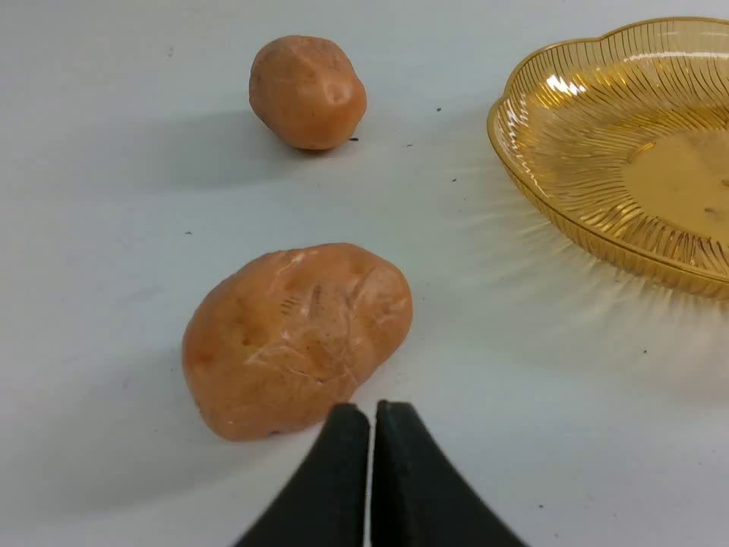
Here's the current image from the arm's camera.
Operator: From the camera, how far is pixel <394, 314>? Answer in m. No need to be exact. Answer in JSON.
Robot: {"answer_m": 0.26}
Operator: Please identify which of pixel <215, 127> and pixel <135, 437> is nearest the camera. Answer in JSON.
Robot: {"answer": "pixel <135, 437>"}
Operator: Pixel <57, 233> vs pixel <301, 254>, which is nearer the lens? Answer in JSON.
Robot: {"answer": "pixel <301, 254>"}
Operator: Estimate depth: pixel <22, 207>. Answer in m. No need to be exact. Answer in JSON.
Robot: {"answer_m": 0.40}
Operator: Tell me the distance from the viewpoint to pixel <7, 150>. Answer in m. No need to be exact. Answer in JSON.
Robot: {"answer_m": 0.45}
